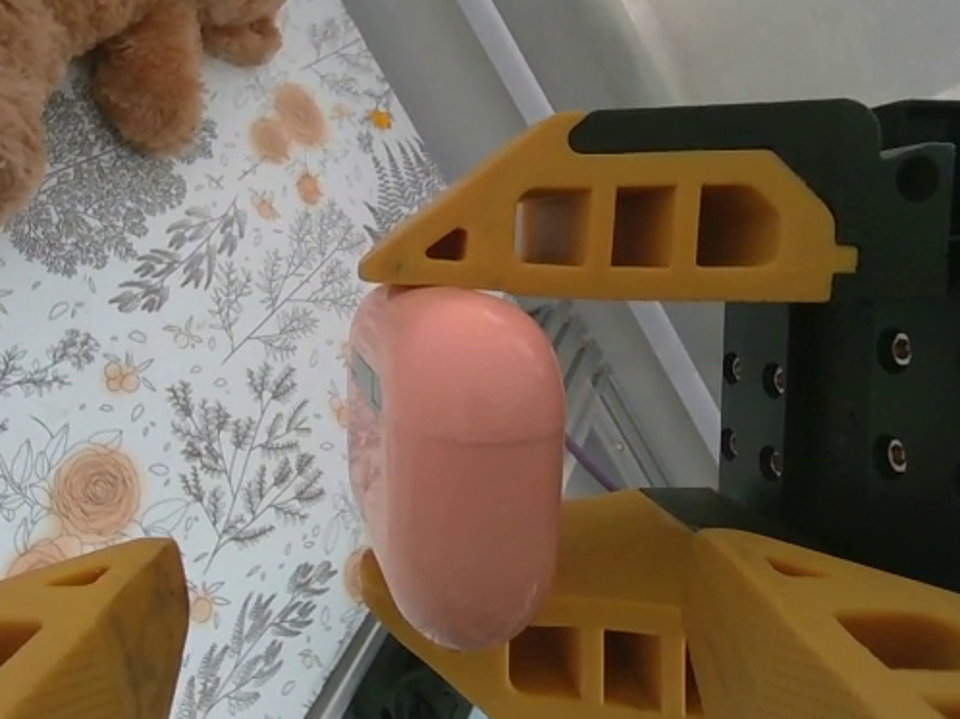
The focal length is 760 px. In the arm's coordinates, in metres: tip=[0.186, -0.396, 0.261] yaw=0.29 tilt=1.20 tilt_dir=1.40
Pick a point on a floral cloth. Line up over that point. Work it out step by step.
Floral cloth: pixel (103, 388)
Going straight down, the gripper lands at: (435, 572)
Error right in the image ≈ 0.062 m (measured in the arm's xy plane; from this camera angle, the point appears left of the landing spot)
Error up in the image ≈ 0.119 m
Image right, in the arm's axes = (cos(yaw), sin(yaw)) = (cos(0.29), sin(0.29)) = (0.958, 0.286)
Image up, in the arm's axes = (-sin(yaw), cos(yaw)) = (-0.286, 0.958)
Move = error right × image right + error up × image up = 0.062 × (0.958, 0.286) + 0.119 × (-0.286, 0.958) = (0.025, 0.132) m
New position = tip + move = (0.186, -0.396) + (0.025, 0.132) = (0.211, -0.264) m
Length of the move = √(0.025² + 0.132²) = 0.134 m
Lined up before the move (within 0.02 m)? 0.134 ≥ 0.02, so no
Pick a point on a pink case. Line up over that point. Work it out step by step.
Pink case: pixel (457, 482)
Going straight down, the gripper lands at: (435, 572)
Error right in the image ≈ -0.011 m (measured in the arm's xy plane; from this camera angle, the point appears right of the landing spot)
Error up in the image ≈ 0.006 m
Image right, in the arm's axes = (cos(yaw), sin(yaw)) = (cos(0.29), sin(0.29)) = (0.958, 0.286)
Image up, in the arm's axes = (-sin(yaw), cos(yaw)) = (-0.286, 0.958)
Move = error right × image right + error up × image up = -0.011 × (0.958, 0.286) + 0.006 × (-0.286, 0.958) = (-0.012, 0.003) m
New position = tip + move = (0.186, -0.396) + (-0.012, 0.003) = (0.174, -0.393) m
Length of the move = √((-0.012)² + 0.003²) = 0.012 m
Lined up before the move (within 0.02 m)? 0.012 < 0.02, so yes
